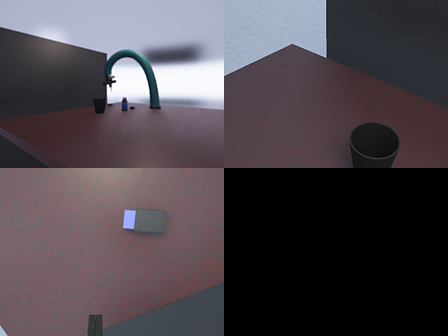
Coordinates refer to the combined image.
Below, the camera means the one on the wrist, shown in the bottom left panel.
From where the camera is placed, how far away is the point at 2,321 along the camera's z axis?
1.076ft

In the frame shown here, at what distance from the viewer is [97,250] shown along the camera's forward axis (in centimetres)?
26.5

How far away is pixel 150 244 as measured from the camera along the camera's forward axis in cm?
25.2

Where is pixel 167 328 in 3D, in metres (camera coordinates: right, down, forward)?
(0.162, 0.227, 0.531)

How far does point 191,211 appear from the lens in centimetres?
23.5

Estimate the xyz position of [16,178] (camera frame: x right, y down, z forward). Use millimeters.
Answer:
(-142, -109, 254)

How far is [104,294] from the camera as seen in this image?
0.28 m

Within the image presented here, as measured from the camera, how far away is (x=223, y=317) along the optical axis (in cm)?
46.9

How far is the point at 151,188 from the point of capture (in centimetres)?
23.4

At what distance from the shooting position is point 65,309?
0.986 feet
